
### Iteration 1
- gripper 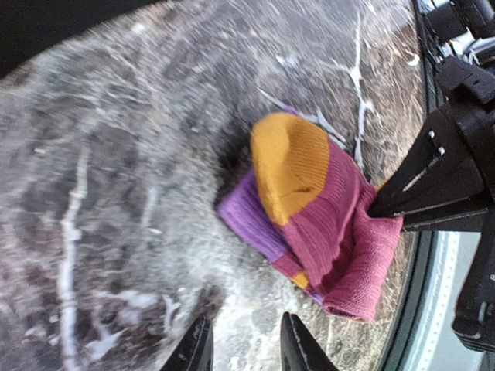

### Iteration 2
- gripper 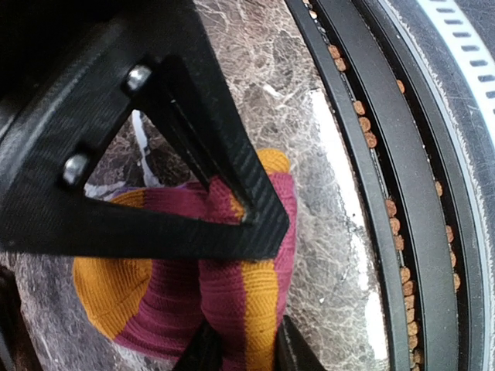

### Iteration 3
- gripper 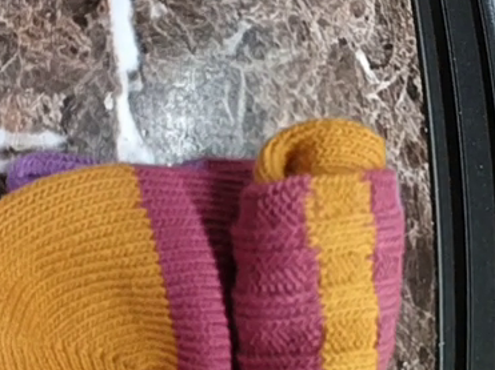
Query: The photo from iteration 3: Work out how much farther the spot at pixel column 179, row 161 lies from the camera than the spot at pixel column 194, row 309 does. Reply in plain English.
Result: It's 25 millimetres farther away.
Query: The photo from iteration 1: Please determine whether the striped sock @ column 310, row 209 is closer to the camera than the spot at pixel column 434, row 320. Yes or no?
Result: Yes.
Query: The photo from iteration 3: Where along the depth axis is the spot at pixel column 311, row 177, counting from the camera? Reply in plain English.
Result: 75 millimetres, roughly.
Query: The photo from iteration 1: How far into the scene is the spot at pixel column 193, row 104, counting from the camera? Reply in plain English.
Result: Estimated at 126 millimetres.
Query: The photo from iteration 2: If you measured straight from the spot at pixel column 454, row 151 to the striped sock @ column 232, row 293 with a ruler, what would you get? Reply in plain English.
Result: I get 125 millimetres.
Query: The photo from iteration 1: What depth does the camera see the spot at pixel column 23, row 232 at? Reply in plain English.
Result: Roughly 84 millimetres from the viewpoint.
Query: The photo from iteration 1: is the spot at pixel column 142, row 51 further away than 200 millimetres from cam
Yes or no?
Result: No.
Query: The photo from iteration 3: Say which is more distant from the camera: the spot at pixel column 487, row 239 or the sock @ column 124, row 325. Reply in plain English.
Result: The spot at pixel column 487, row 239 is further.
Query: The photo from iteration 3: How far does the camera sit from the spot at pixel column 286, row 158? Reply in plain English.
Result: The spot at pixel column 286, row 158 sits about 83 millimetres away.
